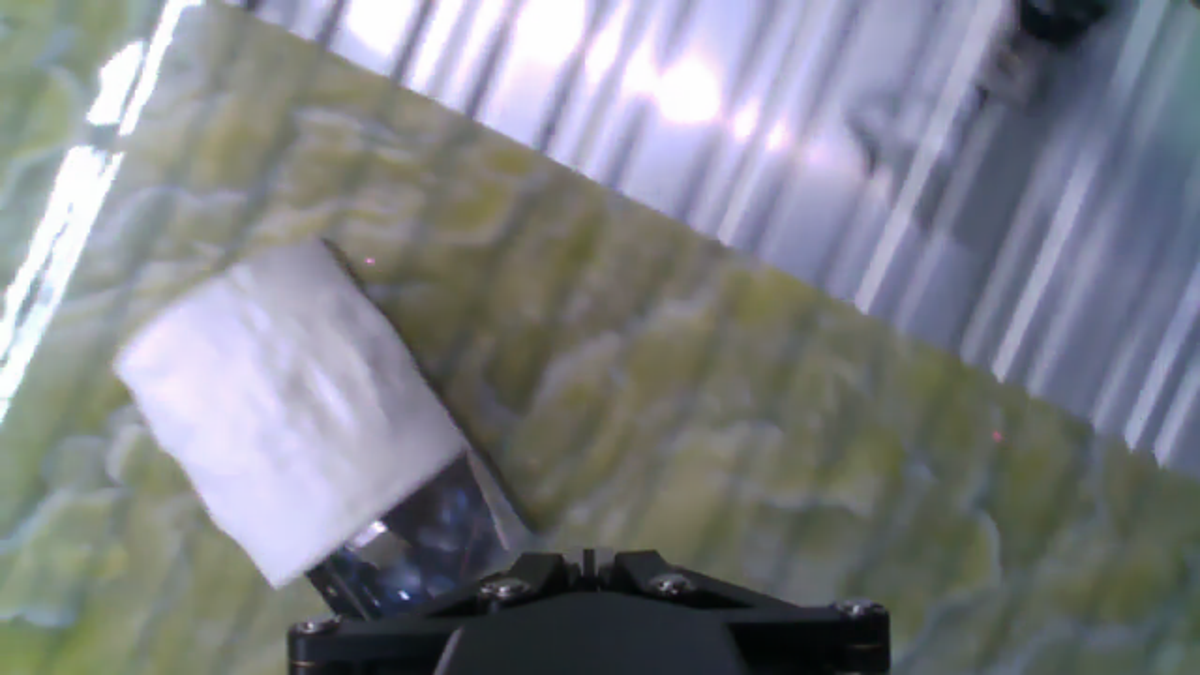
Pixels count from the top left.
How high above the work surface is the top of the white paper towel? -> 11.8 cm
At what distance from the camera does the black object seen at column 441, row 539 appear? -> 42.5 cm
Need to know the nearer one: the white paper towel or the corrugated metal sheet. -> The white paper towel
